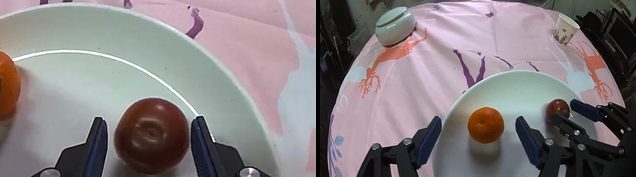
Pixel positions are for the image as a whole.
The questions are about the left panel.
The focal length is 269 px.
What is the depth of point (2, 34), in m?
0.173
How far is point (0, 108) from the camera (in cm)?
14.7
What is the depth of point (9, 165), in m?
0.143
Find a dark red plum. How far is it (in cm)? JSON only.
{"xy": [153, 142], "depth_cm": 11.2}
